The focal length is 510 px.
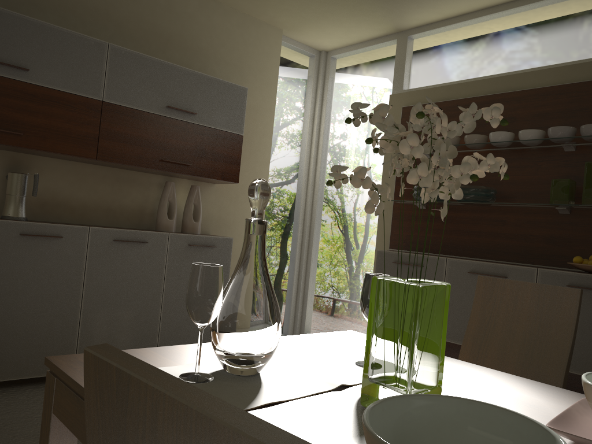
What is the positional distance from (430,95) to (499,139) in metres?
0.92

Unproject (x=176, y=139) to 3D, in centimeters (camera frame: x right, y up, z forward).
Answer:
(-88, 61, 377)

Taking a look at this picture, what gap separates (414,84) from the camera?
4.48m

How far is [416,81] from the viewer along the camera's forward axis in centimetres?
446

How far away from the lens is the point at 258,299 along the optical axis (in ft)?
3.54

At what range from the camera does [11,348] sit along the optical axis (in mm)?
3099

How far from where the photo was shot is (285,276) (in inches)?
203

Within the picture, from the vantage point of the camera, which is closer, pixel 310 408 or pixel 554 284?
pixel 310 408

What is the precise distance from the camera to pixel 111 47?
3415mm

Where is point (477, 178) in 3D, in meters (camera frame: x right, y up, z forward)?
(0.30, 0.07, 0.85)

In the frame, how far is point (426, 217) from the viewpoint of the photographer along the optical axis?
409cm

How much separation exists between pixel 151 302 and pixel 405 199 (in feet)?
7.13

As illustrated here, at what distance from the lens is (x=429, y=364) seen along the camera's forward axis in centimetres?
95

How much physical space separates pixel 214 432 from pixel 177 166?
366cm

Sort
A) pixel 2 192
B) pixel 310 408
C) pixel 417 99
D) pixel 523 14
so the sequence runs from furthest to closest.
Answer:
pixel 417 99, pixel 523 14, pixel 2 192, pixel 310 408

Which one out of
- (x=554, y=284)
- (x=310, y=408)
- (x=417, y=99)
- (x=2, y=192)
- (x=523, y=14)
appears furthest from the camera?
(x=417, y=99)

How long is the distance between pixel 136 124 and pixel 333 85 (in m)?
2.34

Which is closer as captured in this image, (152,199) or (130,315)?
(130,315)

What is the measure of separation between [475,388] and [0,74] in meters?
3.06

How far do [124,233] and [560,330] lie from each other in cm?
279

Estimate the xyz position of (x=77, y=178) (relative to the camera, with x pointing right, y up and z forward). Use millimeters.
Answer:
(-1553, 310, 3639)

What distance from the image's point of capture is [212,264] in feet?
3.54
